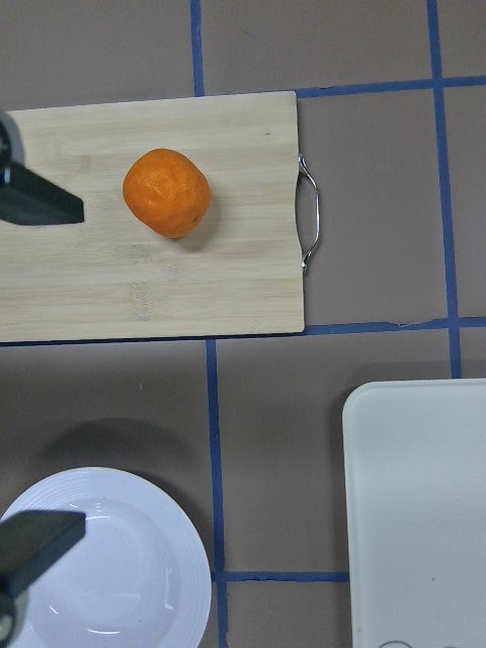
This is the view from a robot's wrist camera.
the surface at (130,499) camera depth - 17.7 inches.
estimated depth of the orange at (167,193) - 16.5 inches.
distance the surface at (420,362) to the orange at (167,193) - 11.4 inches.
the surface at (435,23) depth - 18.7 inches.
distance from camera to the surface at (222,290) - 18.5 inches.
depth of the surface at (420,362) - 18.1 inches.
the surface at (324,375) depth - 18.4 inches.
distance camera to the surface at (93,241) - 18.9 inches.
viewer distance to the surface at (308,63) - 19.0 inches.
